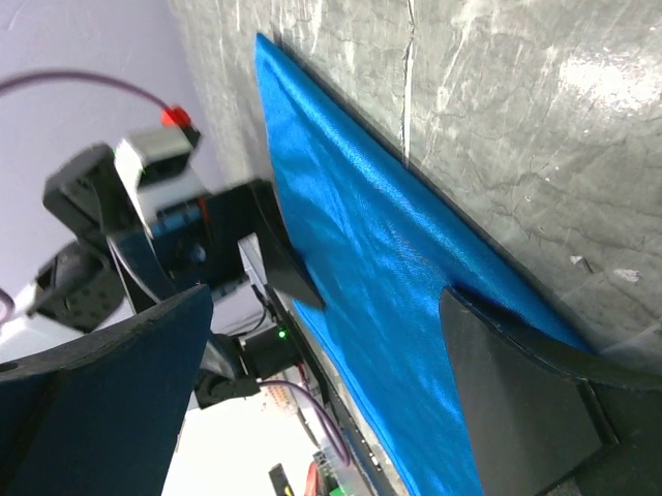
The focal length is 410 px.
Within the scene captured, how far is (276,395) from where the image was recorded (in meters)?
1.048

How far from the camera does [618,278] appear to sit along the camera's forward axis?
87 millimetres

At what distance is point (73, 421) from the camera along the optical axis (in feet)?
0.244

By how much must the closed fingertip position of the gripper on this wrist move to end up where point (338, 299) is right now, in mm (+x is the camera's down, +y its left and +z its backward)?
(18, -5, -133)

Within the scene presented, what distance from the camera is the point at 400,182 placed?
0.468 feet

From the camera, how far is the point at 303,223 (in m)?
0.285

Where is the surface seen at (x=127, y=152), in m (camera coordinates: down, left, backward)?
(-0.066, 0.149, -0.285)

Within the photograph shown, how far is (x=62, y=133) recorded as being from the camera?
21.85 inches

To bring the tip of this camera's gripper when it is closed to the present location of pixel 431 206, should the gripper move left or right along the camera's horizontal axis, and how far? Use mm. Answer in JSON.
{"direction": "right", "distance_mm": 36}

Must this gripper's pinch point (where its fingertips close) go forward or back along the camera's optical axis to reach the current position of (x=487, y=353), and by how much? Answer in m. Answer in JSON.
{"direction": "back", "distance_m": 0.045}

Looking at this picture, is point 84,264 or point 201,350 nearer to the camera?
point 201,350

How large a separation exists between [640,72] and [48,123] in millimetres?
661

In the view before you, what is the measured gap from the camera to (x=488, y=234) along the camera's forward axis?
12.0 cm

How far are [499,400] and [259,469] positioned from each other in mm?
2528

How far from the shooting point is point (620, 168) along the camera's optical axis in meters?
0.078

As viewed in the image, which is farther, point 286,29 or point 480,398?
point 286,29

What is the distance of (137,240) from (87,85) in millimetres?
388

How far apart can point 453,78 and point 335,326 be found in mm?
233

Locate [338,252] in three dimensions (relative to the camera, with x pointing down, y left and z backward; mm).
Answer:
(4, 0, -246)

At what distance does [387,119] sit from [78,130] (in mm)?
575

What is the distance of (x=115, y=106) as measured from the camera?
566mm

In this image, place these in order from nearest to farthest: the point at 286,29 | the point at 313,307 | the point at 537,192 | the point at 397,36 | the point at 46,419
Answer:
the point at 46,419, the point at 537,192, the point at 397,36, the point at 286,29, the point at 313,307

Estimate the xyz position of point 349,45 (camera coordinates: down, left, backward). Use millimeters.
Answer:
(-74, -4, -150)

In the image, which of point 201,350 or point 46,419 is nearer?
point 46,419

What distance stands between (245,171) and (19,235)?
0.408 meters

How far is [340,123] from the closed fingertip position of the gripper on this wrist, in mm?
71

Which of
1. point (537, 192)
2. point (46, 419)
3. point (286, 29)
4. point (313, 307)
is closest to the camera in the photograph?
point (46, 419)
